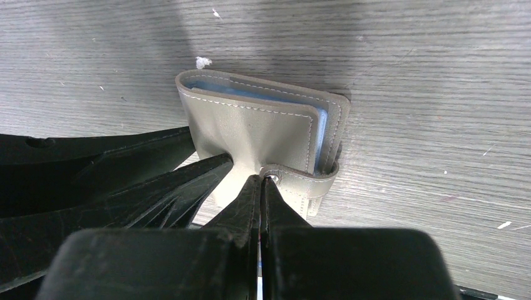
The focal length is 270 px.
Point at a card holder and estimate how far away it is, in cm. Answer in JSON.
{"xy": [270, 122], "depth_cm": 12.0}
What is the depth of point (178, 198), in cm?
13.7
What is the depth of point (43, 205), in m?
0.118
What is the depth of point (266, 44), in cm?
11.5
